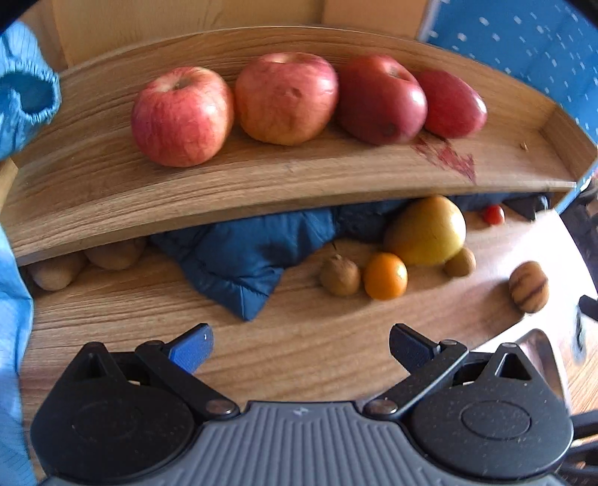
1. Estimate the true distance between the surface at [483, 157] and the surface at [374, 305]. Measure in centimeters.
17.5 centimeters.
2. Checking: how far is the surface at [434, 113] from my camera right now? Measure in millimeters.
181 millimeters.
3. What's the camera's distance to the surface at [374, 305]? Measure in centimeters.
20.1 centimeters.
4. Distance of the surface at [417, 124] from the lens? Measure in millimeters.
163 millimeters.
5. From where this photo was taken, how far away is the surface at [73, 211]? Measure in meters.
0.135 meters.
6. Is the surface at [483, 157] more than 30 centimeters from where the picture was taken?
No.
